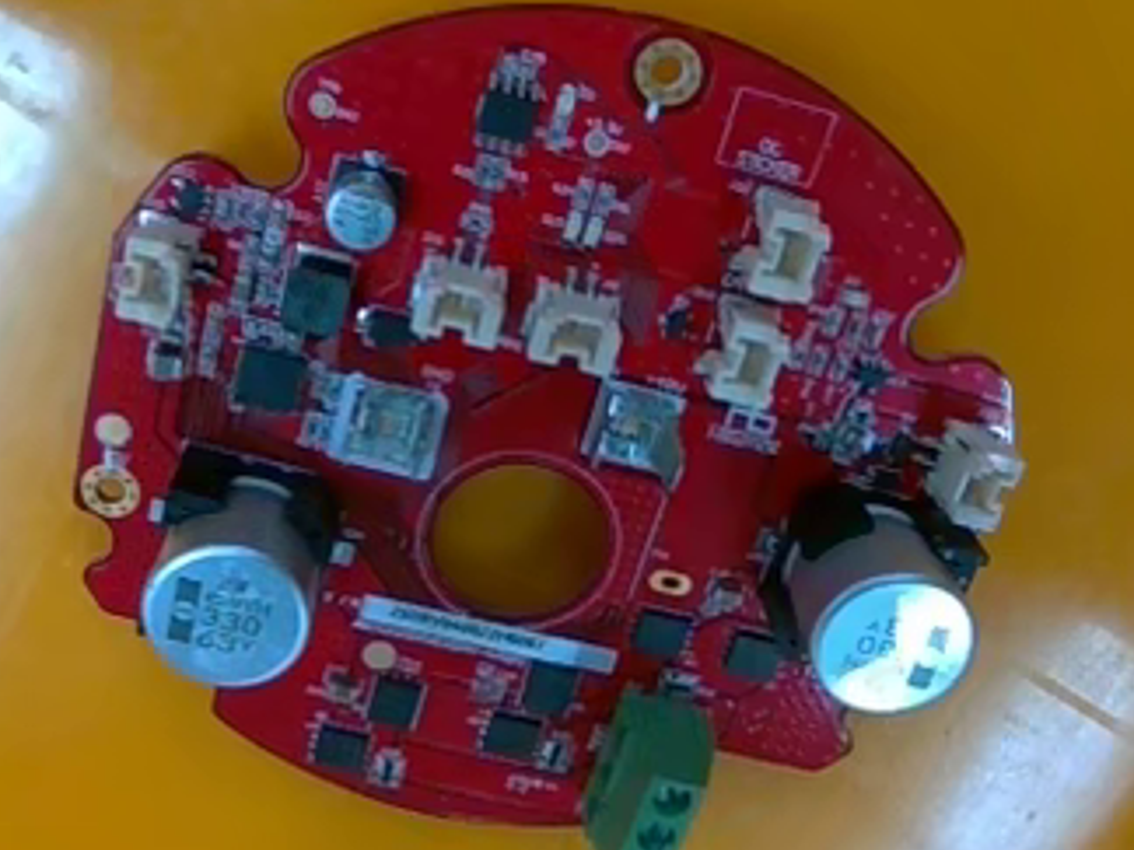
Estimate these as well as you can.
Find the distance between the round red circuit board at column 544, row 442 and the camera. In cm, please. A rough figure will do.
14

